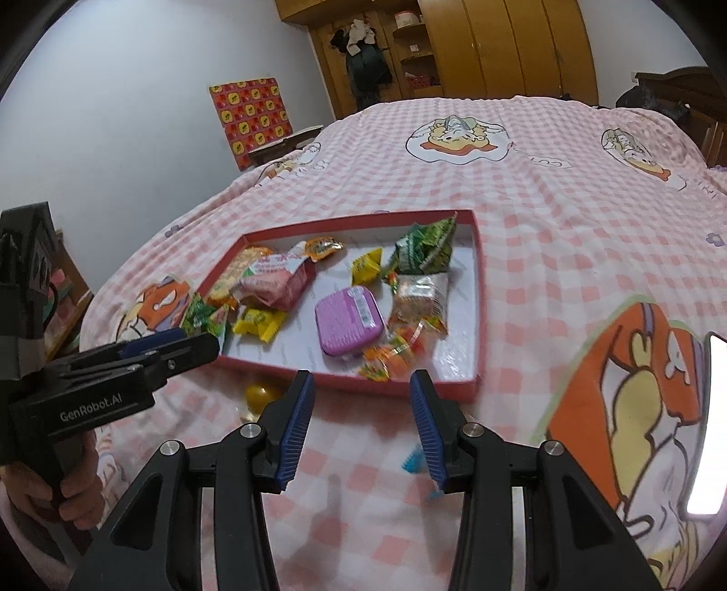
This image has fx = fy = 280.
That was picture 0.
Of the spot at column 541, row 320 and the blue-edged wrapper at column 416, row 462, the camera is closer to the blue-edged wrapper at column 416, row 462.
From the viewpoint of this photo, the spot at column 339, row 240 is 11.9 inches away.
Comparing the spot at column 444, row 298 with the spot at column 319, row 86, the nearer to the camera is the spot at column 444, row 298.
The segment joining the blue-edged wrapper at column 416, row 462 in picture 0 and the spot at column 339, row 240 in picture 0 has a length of 9.3 inches.
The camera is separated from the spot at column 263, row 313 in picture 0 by 9.2 inches.
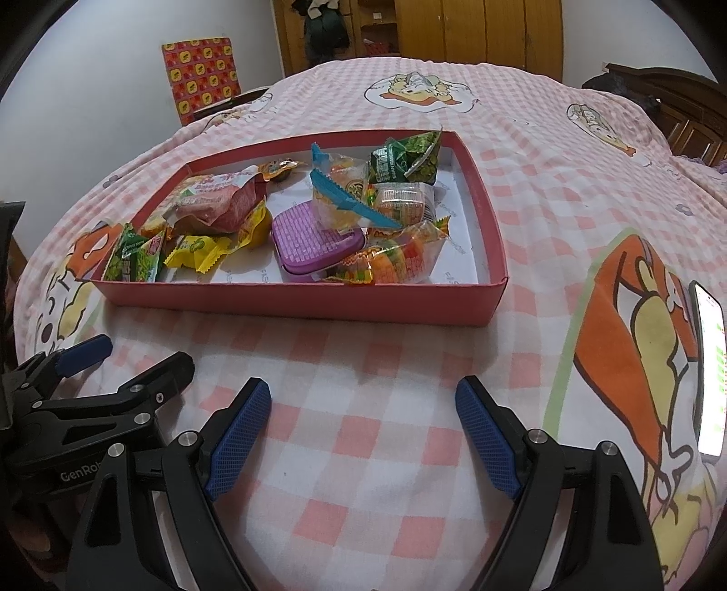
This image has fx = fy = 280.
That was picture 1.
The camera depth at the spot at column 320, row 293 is 4.4 inches.
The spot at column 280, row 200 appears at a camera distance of 8.0 inches.
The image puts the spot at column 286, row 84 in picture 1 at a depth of 26.1 inches.
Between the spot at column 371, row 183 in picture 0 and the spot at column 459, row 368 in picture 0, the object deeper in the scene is the spot at column 371, row 183 in picture 0.
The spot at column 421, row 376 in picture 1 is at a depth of 4.5 inches.
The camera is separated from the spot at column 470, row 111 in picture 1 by 16.9 inches.
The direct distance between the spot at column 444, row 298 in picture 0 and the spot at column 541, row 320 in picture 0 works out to 2.9 inches.
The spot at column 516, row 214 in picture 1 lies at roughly 6.7 inches from the camera.
